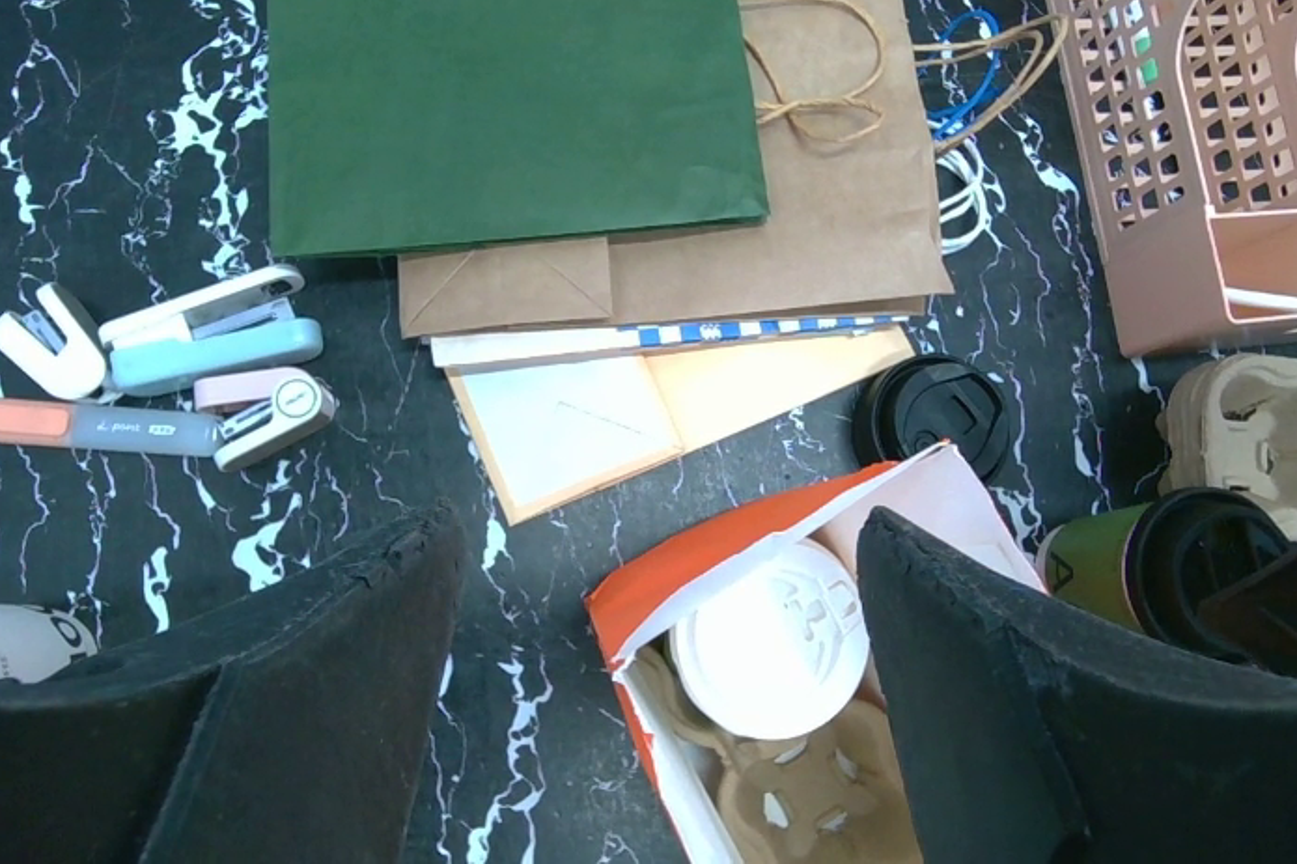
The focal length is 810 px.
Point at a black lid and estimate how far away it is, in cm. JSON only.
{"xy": [930, 402], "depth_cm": 46.4}
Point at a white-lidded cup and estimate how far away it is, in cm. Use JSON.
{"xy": [769, 648], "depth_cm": 34.2}
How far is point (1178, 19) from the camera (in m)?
0.47
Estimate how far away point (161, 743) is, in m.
0.06
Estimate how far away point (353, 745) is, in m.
0.10
